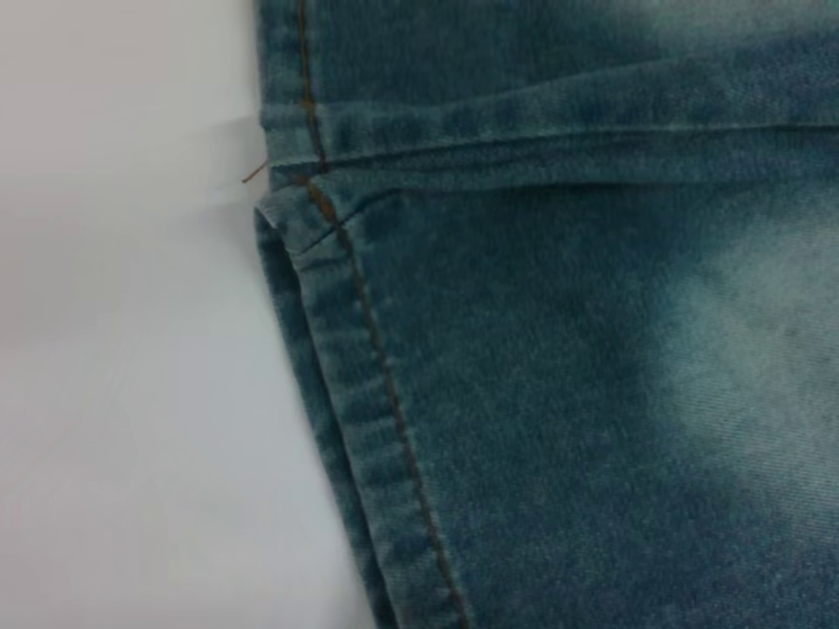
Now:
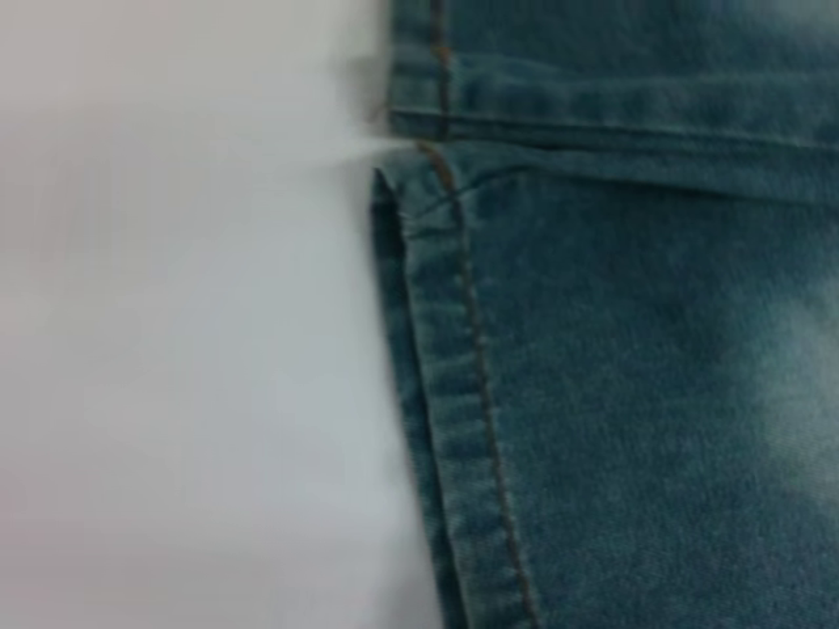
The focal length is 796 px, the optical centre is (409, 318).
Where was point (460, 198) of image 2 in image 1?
[346, 226]
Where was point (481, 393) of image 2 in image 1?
[395, 415]
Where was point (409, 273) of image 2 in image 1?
[307, 305]
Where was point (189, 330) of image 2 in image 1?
[90, 393]
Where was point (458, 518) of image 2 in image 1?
[386, 545]
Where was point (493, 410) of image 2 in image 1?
[409, 431]
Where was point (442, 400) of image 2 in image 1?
[356, 427]
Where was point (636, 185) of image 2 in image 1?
[520, 186]
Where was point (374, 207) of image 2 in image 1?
[262, 245]
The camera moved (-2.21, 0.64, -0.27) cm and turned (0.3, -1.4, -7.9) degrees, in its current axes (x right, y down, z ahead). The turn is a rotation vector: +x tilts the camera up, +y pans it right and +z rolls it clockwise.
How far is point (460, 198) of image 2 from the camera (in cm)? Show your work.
In image 1: (346, 226)
Lens distortion: small
With the camera's turn undone = (346, 226) rotated by (-0.3, 1.4, 7.9) degrees = (378, 224)
Disparity in x = 378 - 460 = -82 px
Pixels from centre = 378 - 409 = -31 px
Depth = (focal length × move right - pixels from centre × move ahead) / disparity = (796 × (-2.21) - (-31) × (-0.27)) / (-82) = (-1759.16 - 8.37) / (-82) = -1767.53 / (-82) = 21.6 cm
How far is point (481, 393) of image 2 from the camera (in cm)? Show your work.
In image 1: (395, 415)
Lens distortion: small
With the camera's turn undone = (395, 415) rotated by (-0.3, 1.4, 7.9) degrees = (401, 418)
Disparity in x = 401 - 481 = -80 px
Pixels from centre = 401 - 409 = -8 px
Depth = (focal length × move right - pixels from centre × move ahead) / disparity = (796 × (-2.21) - (-8) × (-0.27)) / (-80) = (-1759.16 - 2.16) / (-80) = -1761.32 / (-80) = 22.0 cm
